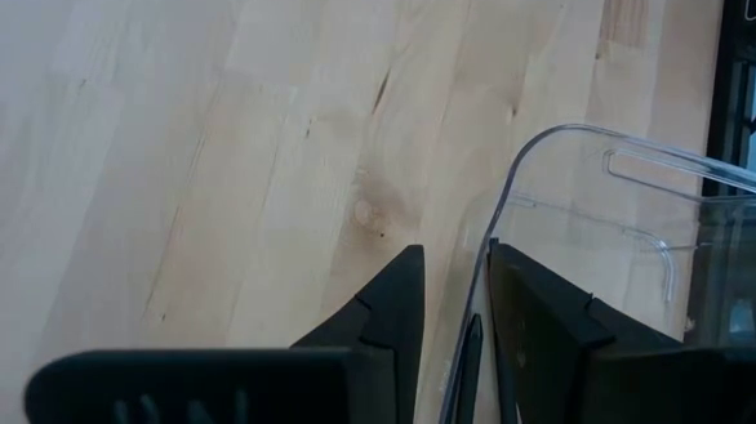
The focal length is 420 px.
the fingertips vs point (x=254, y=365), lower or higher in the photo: Higher.
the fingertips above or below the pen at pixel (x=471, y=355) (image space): Above.
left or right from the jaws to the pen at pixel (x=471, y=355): Right.
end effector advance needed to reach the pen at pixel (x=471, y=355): 11 centimeters.
